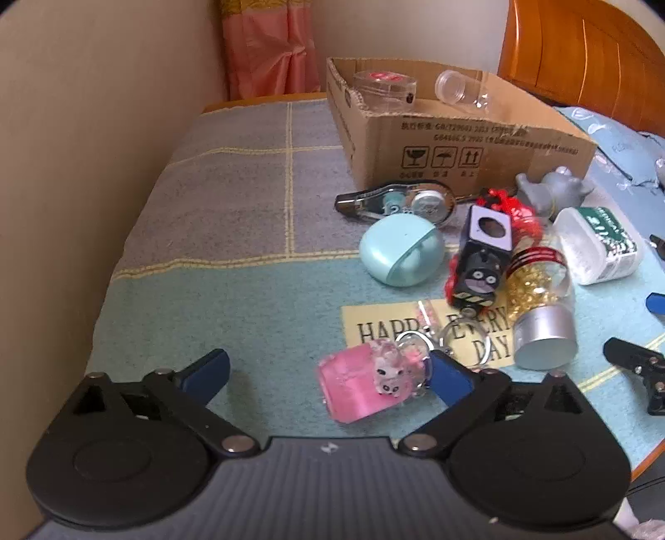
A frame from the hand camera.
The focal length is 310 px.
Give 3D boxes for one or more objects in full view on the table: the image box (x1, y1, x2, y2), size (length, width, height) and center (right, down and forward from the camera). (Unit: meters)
pink keychain: [318, 339, 414, 423]; [0.036, 0.029, 0.034]; [0.013, 0.052, 0.131] m
light blue oval case: [359, 214, 445, 287]; [0.052, 0.044, 0.022]; [0.043, -0.010, 0.191] m

